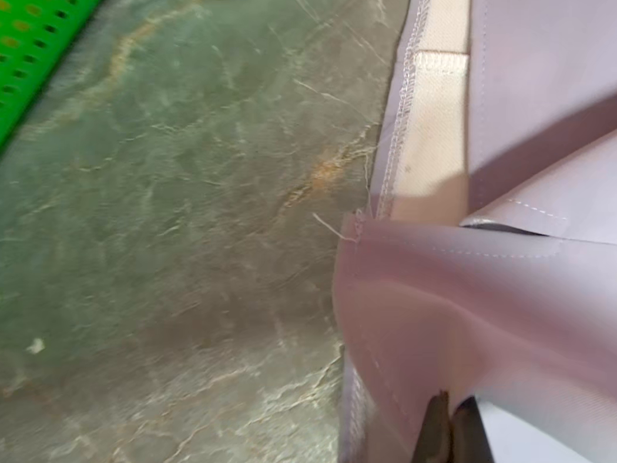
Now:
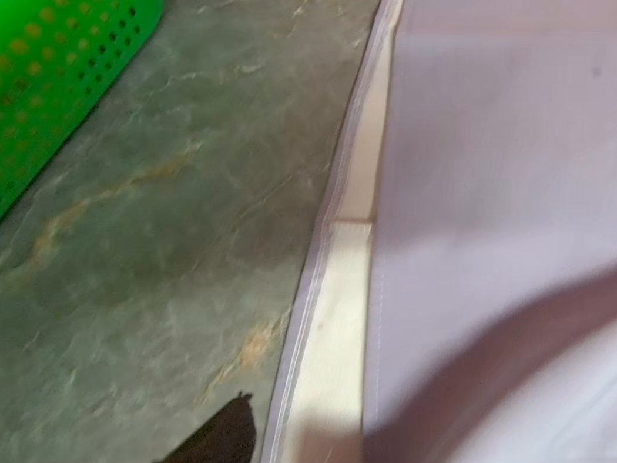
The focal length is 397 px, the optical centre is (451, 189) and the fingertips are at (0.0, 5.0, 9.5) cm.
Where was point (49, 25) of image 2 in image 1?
out of view
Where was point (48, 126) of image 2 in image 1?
out of view
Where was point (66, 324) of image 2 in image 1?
[142, 140]
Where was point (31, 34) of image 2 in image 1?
out of view
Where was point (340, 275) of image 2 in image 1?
[428, 112]
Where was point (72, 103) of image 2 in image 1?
out of view
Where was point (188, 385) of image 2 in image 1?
[259, 207]
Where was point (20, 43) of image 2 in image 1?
out of view
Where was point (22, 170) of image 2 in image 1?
out of view
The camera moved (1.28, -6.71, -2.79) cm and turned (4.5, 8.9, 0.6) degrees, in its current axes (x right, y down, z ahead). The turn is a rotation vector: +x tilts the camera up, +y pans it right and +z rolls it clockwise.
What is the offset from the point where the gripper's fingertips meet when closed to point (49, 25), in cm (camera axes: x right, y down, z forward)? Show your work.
Same point in image 1: out of view, so can't triangulate
Depth ≈ 15.2 cm
Right of the camera ≈ -15.5 cm
Down from the camera ≈ -5.9 cm
From the fingertips = (right, down, depth) - fingertips = (-15.5, -5.9, 15.2) - (0.0, 5.0, 9.5) = (-15.5, -10.9, 5.7) cm
Is that point where the fingertips would close? no
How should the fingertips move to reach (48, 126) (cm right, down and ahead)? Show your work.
Same point in image 1: out of view, so can't triangulate
Depth ≈ 18.1 cm
Right of the camera ≈ -18.5 cm
Down from the camera ≈ -2.7 cm
From the fingertips = (right, down, depth) - fingertips = (-18.5, -2.7, 18.1) - (0.0, 5.0, 9.5) = (-18.5, -7.7, 8.6) cm
Is that point where the fingertips would close? no
